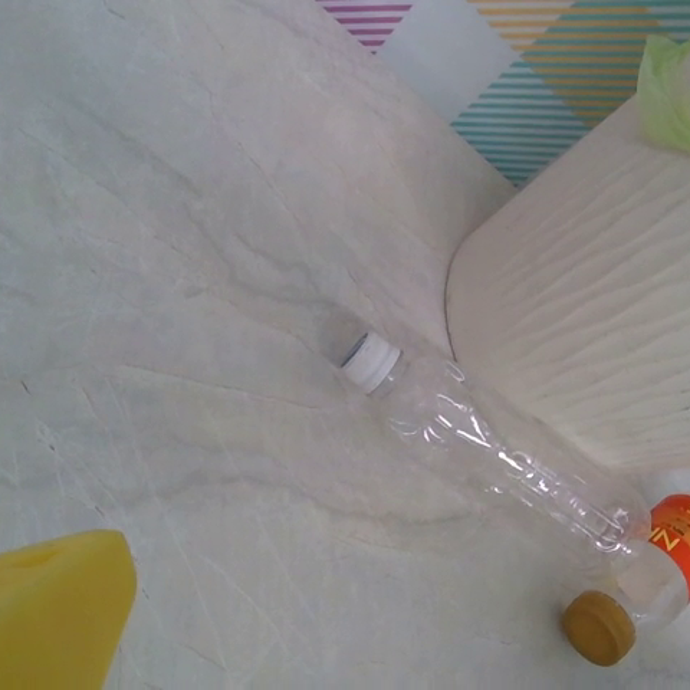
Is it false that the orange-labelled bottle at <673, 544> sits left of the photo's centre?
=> yes
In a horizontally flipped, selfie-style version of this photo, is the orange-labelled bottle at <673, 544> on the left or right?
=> left
